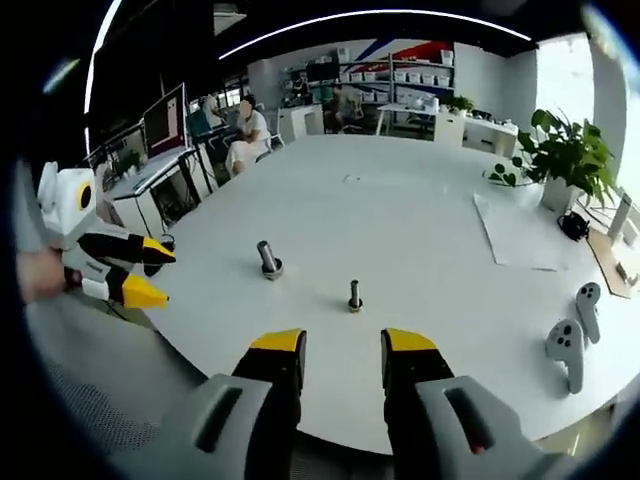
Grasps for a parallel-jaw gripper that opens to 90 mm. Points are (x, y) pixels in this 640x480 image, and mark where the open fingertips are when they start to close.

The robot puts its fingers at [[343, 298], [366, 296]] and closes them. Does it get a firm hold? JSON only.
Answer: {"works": true}

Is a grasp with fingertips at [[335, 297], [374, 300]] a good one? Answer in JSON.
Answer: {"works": true}

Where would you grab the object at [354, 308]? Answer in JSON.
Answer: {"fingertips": [[334, 294], [376, 299]]}

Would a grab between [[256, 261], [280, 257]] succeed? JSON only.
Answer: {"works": true}

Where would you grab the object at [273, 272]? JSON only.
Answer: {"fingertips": [[252, 264], [284, 254]]}

